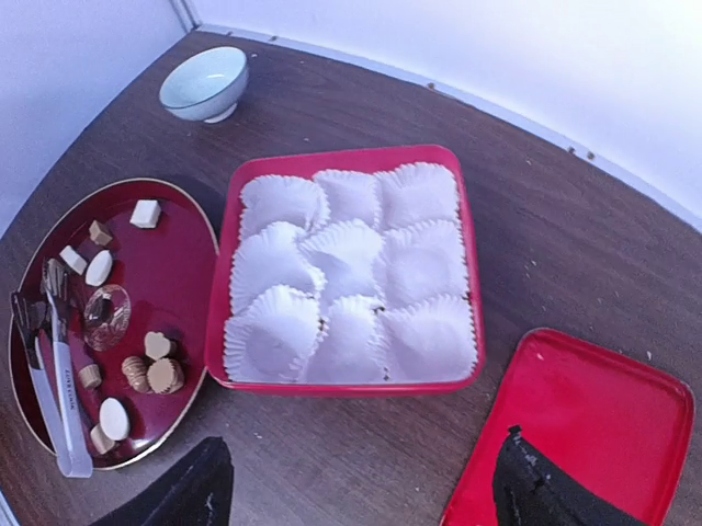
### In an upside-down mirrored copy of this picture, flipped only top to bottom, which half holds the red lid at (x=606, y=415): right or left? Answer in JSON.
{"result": "right"}

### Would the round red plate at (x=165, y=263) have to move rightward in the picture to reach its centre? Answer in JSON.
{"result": "yes"}

